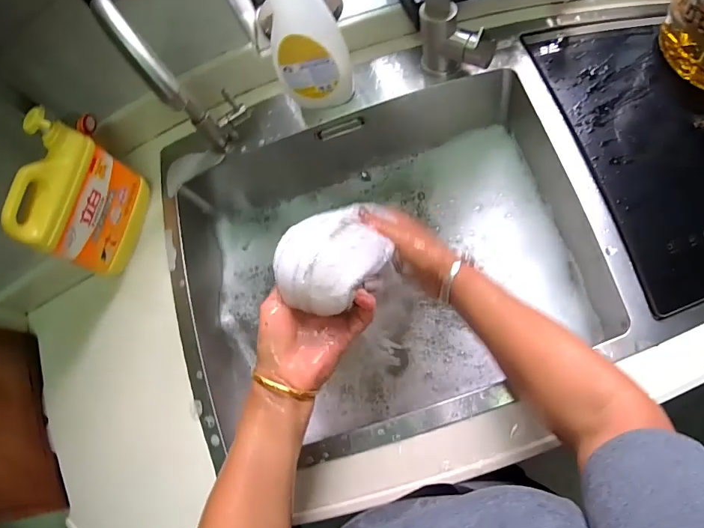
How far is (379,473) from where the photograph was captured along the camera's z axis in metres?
0.474

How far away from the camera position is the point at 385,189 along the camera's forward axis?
75.0cm

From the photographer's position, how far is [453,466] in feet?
1.516

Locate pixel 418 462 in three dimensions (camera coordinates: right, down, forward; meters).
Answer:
(0.067, 0.218, 0.472)

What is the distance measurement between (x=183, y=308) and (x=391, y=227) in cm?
29.8

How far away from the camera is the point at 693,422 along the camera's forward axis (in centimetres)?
103.2

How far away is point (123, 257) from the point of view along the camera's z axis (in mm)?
608

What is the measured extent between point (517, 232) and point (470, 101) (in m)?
0.213

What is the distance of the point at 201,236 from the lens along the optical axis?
2.246 ft

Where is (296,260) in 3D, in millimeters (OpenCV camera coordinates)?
(-49, -4, 405)

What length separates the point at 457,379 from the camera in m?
0.643

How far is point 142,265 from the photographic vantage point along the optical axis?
2.014 feet

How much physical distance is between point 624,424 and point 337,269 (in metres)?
0.259

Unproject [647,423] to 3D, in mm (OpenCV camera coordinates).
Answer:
(209, 115, 269)

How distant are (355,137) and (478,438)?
0.476m

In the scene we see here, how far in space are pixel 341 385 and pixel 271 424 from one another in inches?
11.81

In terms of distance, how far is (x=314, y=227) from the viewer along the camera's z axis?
0.430 meters

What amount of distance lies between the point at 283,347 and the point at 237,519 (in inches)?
6.14
